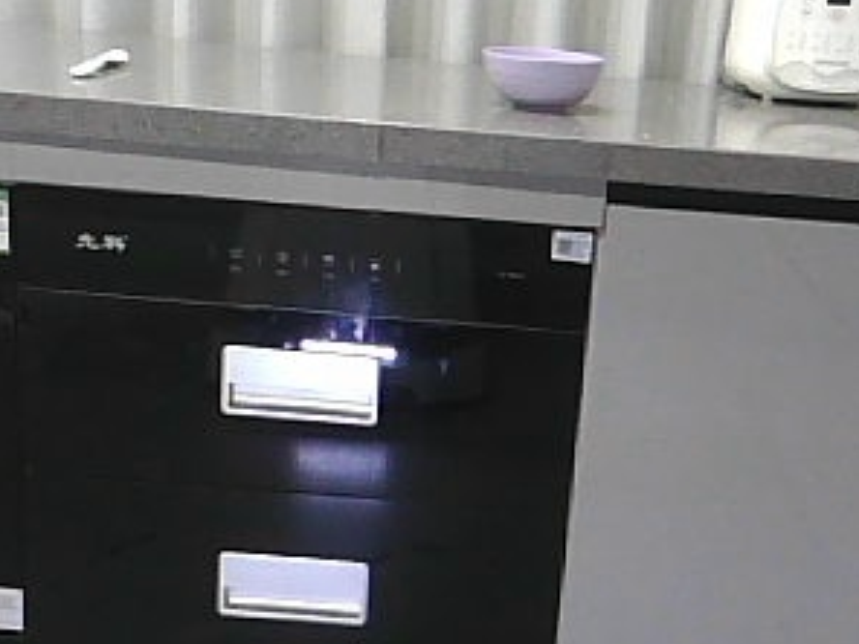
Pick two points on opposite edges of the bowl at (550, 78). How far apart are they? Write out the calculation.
Real span ~ 11.2 cm
Endpoints: (491, 78), (596, 78)
Apparent span = 596 - 491 = 105 px
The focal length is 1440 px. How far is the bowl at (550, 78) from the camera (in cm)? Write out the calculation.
Depth = focal length * real span / apparent span = 1440 * 11.2 / 105 = 153.6 cm
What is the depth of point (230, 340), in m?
1.50
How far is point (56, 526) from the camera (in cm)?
157.3
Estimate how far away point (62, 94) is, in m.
1.41
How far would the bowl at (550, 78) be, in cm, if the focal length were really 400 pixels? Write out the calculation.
Depth = focal length * real span / apparent span = 400 * 11.2 / 105 = 42.7 cm
